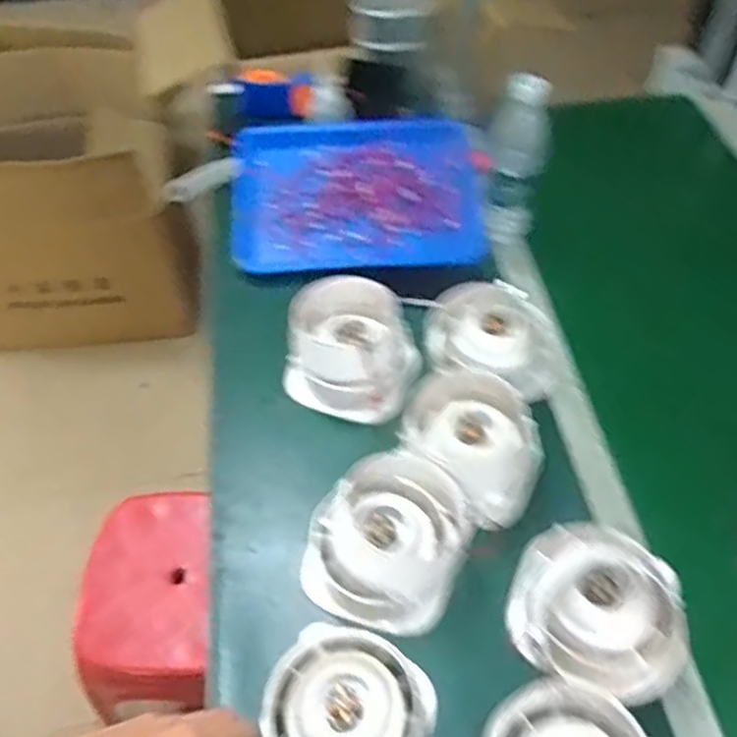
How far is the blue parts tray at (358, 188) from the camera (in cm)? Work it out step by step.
Opposite edges: (231, 201), (480, 190)
Physical size: about 35.8 cm
Apparent size = sqrt((480 - 231)^2 + (201 - 190)^2) = 249 px
Focal length: about 730 px
Depth = focal length * physical size / apparent size = 730 * 35.8 / 249 = 105.0 cm
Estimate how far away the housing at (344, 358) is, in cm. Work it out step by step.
Opposite edges: (352, 275), (352, 422)
Physical size: about 17.3 cm
Apparent size = 422 - 275 = 147 px
Depth = focal length * physical size / apparent size = 730 * 17.3 / 147 = 85.9 cm
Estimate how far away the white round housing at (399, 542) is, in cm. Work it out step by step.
Opposite edges: (419, 457), (355, 624)
Physical size: about 17.2 cm
Apparent size = sqrt((419 - 355)^2 + (624 - 457)^2) = 179 px
Depth = focal length * physical size / apparent size = 730 * 17.2 / 179 = 70.1 cm
